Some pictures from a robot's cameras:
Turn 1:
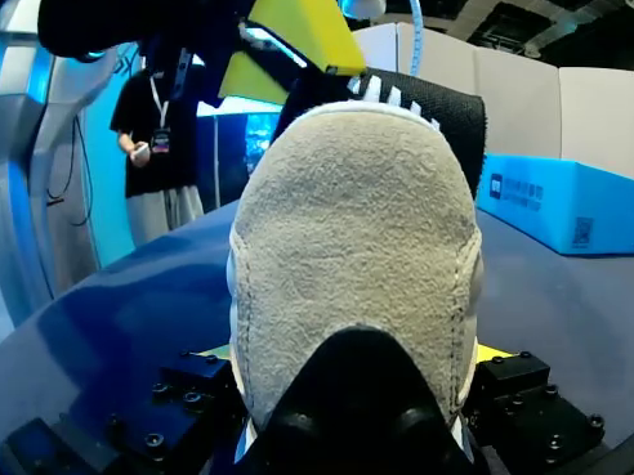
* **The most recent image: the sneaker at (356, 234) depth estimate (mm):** 65
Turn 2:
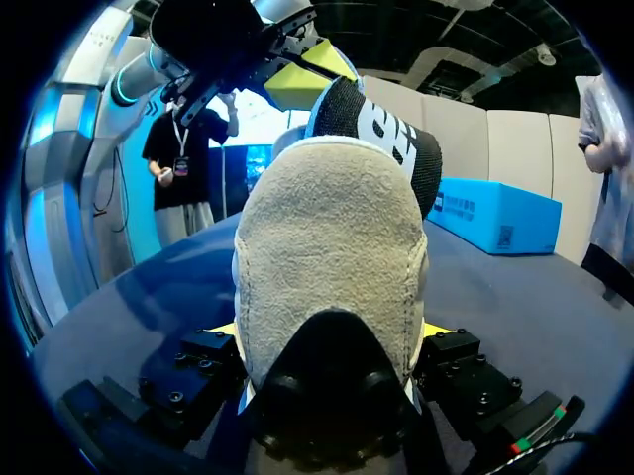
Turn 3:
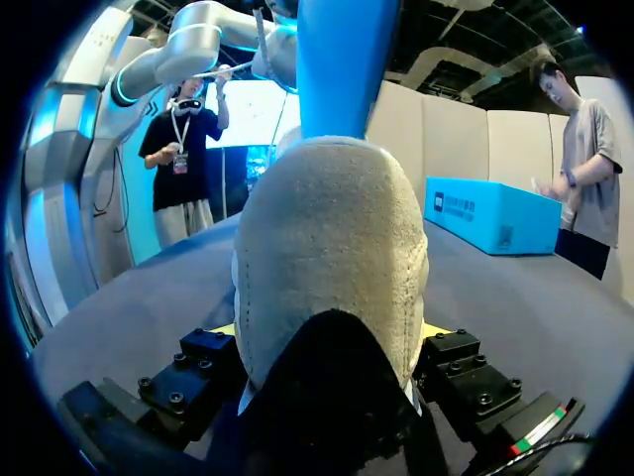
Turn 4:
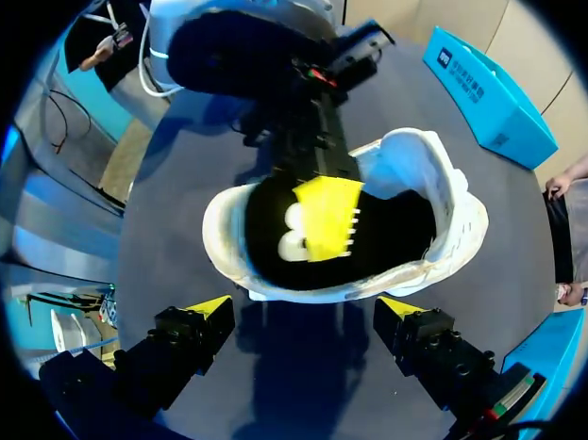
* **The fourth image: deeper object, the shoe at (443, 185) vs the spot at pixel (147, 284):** spot at pixel (147, 284)
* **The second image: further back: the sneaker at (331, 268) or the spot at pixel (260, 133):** spot at pixel (260, 133)
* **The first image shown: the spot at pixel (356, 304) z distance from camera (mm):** 62
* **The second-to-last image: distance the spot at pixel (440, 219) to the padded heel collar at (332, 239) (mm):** 565
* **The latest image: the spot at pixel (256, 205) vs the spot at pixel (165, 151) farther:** spot at pixel (165, 151)
